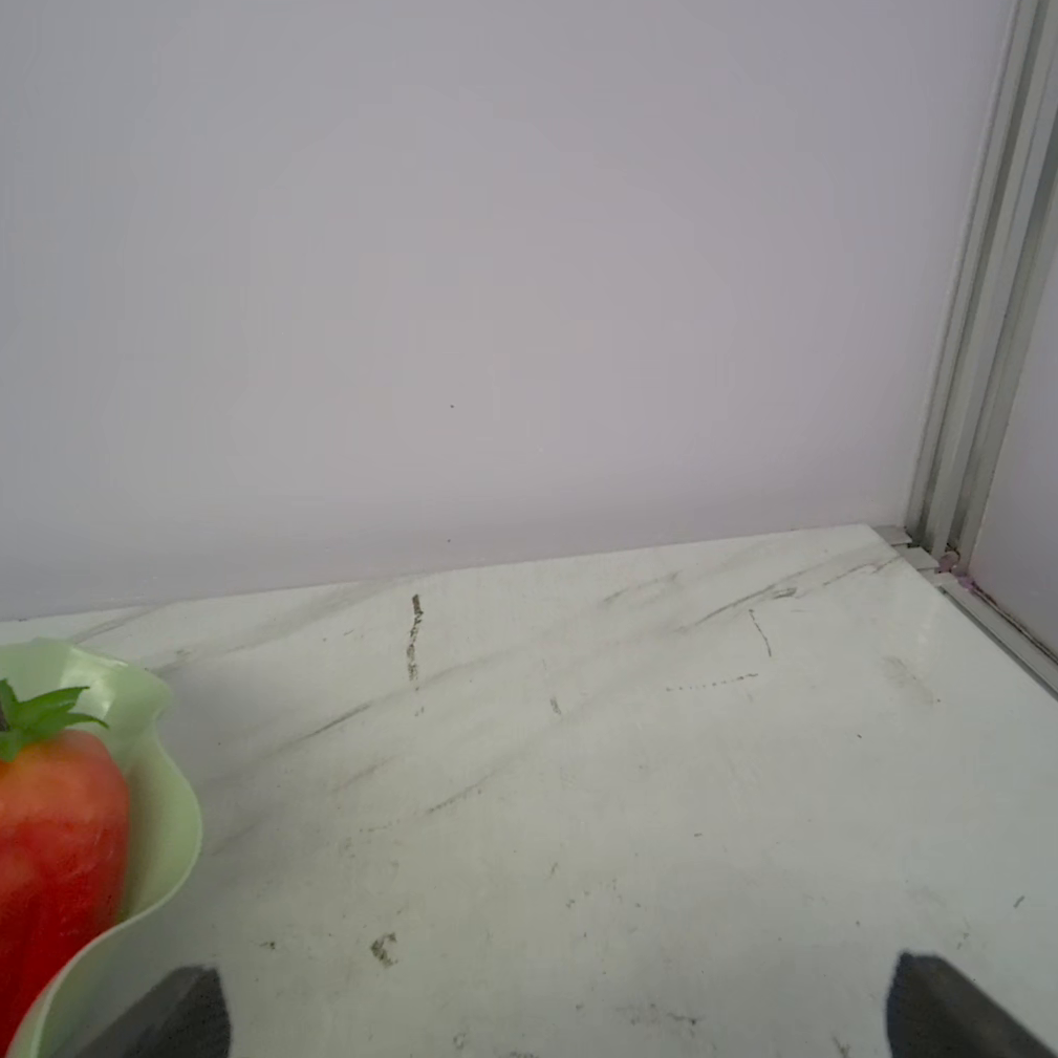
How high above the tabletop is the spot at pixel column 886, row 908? 0.0 cm
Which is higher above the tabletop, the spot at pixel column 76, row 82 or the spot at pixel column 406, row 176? the spot at pixel column 76, row 82
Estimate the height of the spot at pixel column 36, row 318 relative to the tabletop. 13.9 cm
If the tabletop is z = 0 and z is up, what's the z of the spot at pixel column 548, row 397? 8.0 cm
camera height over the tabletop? 20.6 cm
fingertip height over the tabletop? 11.4 cm
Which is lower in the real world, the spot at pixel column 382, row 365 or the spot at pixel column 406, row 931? the spot at pixel column 406, row 931
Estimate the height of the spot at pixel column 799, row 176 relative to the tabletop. 17.7 cm
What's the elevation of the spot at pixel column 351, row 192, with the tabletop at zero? 18.2 cm
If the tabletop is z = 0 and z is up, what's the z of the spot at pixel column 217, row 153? 20.1 cm
